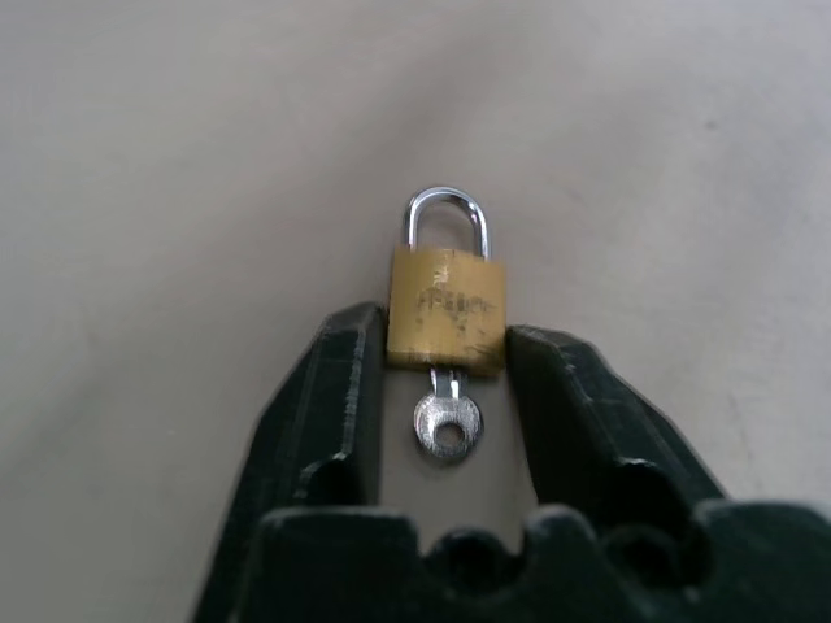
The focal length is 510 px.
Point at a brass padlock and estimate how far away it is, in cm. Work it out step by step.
Pixel: (446, 291)
Endpoints: (392, 276), (504, 283)
Apparent size = √((504 − 392)² + (283 − 276)²) = 112 px
Actual size ≈ 2.3 cm
Depth = focal length × actual size / apparent size = 510 × 2.3 / 112 = 10.5 cm
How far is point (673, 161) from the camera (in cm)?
13.2
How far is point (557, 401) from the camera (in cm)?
7.5
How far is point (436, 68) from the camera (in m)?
0.13
